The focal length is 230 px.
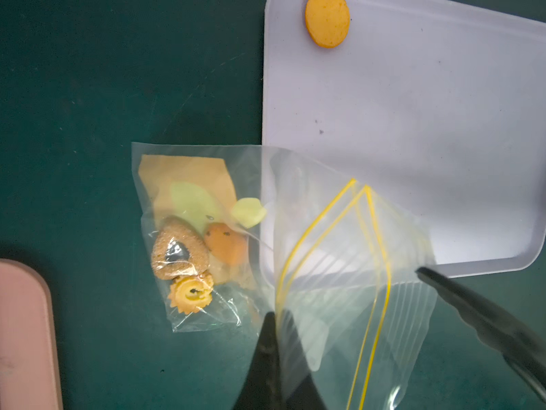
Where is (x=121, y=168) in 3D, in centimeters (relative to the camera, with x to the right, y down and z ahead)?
(-12.6, -2.9, 19.2)

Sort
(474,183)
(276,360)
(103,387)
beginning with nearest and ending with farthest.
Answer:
1. (276,360)
2. (103,387)
3. (474,183)

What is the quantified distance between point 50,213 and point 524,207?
0.52 m

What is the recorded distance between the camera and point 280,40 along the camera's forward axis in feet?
0.64

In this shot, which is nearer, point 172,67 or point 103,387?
point 172,67

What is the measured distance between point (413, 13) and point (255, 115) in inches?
7.03

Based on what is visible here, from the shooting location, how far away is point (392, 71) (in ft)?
0.72

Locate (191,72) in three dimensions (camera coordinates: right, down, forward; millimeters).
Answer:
(-67, -102, 188)

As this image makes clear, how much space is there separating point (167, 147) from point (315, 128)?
133 millimetres

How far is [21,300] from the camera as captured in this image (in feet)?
0.63

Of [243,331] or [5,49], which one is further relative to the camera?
[243,331]

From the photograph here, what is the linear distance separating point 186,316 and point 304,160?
0.18 meters

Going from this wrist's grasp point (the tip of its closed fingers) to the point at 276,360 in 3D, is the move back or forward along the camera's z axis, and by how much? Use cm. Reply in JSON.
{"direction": "back", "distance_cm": 2.2}

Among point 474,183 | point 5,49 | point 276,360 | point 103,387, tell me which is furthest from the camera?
point 474,183

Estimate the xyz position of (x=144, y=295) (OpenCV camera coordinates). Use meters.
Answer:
(-0.119, 0.078, 0.218)

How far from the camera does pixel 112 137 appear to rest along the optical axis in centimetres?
18.7

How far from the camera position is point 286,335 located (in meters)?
0.08

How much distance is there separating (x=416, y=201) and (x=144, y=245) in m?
0.28

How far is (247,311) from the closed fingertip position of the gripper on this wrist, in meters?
0.15

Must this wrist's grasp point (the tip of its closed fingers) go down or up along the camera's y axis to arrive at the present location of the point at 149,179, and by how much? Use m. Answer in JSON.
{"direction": "up", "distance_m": 0.068}

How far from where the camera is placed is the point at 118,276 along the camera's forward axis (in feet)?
0.69

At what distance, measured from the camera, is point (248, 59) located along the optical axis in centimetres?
19.4

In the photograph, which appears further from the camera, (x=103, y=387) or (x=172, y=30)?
(x=103, y=387)

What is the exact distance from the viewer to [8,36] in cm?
16.1

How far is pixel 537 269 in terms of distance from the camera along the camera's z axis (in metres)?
0.32

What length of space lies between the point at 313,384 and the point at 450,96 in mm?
293

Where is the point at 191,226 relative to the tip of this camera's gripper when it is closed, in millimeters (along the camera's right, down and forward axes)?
(-71, -31, 101)
